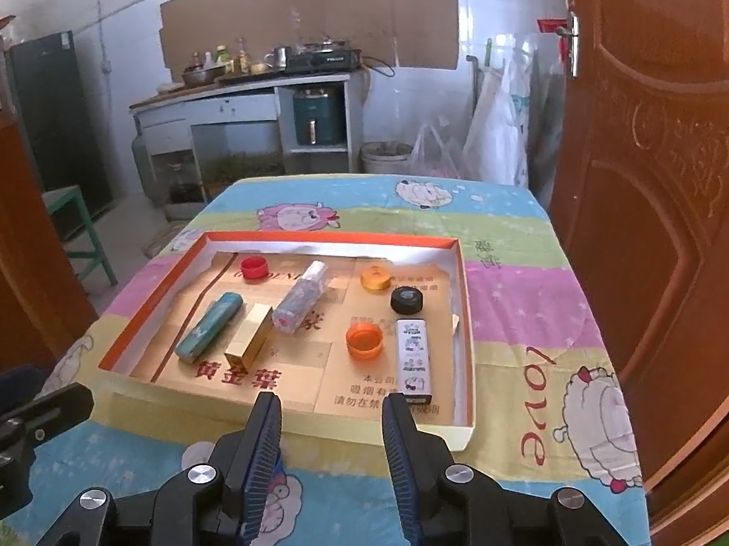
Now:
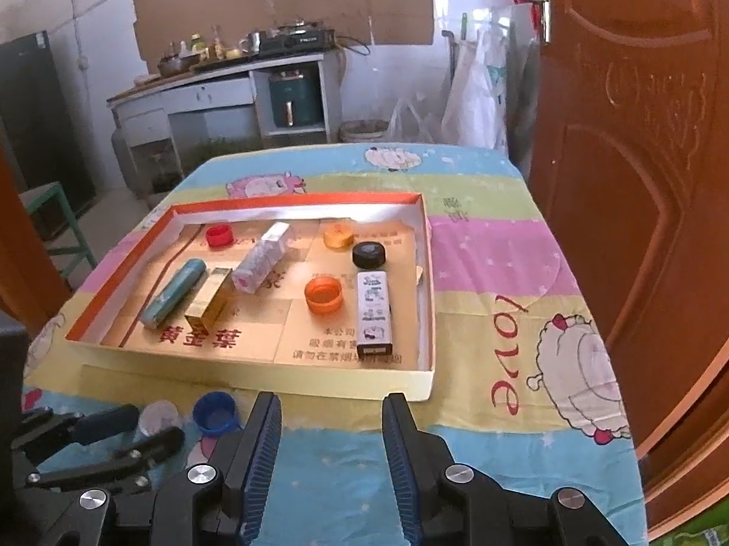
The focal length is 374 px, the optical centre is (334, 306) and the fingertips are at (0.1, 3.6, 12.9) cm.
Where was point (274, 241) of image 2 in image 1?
[314, 281]
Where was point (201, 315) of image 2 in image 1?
[241, 354]
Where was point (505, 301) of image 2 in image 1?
[535, 353]
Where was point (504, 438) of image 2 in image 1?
[531, 487]
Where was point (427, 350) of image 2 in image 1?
[465, 403]
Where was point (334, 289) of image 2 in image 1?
[375, 336]
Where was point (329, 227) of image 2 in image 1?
[366, 268]
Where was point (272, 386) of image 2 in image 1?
[313, 430]
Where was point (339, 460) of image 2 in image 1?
[380, 505]
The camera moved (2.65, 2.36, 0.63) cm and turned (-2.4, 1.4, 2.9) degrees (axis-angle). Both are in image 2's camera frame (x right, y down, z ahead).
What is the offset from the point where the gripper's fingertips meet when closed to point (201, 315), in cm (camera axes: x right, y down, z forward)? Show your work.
Match in image 1: (241, 354)
Lens distortion: too large to triangulate
Depth ≈ 28.5 cm
Right of the camera ≈ -10.6 cm
Down from the camera ≈ 0.7 cm
From the fingertips = (right, down, depth) - fingertips = (-10.6, 0.7, 28.5) - (0.1, 3.6, 12.9) = (-10.7, -2.9, 15.6) cm
Between the fingers? no
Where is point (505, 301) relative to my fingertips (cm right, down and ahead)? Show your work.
Match in image 1: (535, 353)
Lens distortion: too large to triangulate
Depth ≈ 28.9 cm
Right of the camera ≈ 14.3 cm
Down from the camera ≈ -0.4 cm
From the fingertips = (right, down, depth) - fingertips = (14.3, -0.4, 28.9) - (0.1, 3.6, 12.9) = (14.2, -4.0, 16.0) cm
Between the fingers? no
